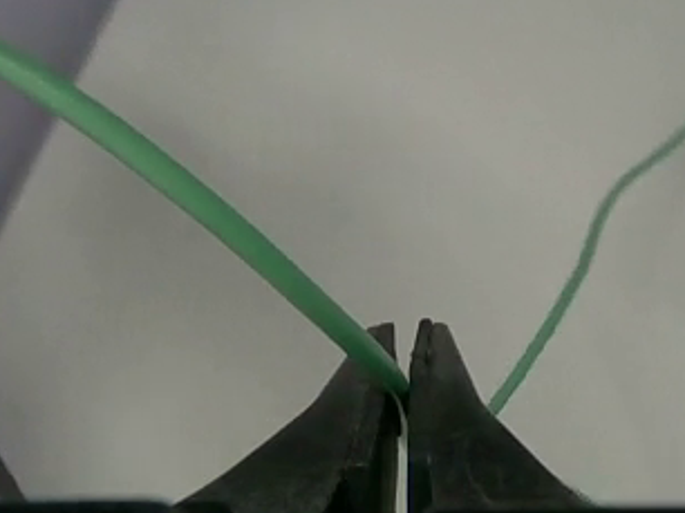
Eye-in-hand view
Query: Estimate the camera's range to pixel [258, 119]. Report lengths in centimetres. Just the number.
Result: 49.0
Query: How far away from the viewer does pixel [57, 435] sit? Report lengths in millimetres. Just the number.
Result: 534
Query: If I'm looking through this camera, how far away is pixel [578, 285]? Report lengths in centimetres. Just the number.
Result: 32.7
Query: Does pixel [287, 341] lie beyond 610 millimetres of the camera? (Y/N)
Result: N
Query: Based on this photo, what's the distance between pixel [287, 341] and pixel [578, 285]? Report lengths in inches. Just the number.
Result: 6.0
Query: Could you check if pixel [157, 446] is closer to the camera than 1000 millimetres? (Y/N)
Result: Y
